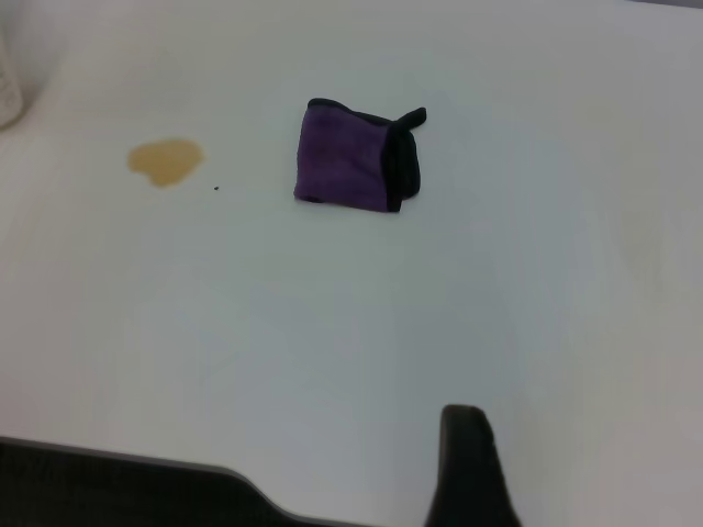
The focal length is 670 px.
Q: Tell me if the stain seen at [167, 161] would slide into a 10 centimetres opening without touching the sides. True or false?
A: true
Q: Depth to the stain seen at [167, 161], please. Use cm. Round it. Reply in plain English.
A: The stain seen at [167, 161] sits about 61 centimetres away.
